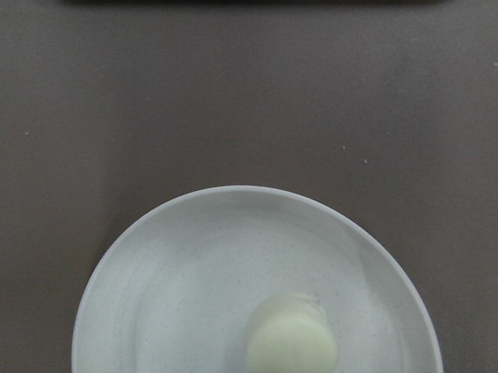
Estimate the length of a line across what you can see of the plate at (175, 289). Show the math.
Physical size ≈ 17.4 cm
Edge pixels: (90, 279), (408, 279)
Size in the image = 408 - 90 = 318 px
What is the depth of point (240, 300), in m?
0.217
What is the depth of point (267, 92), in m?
0.220
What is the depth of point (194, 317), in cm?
22.1
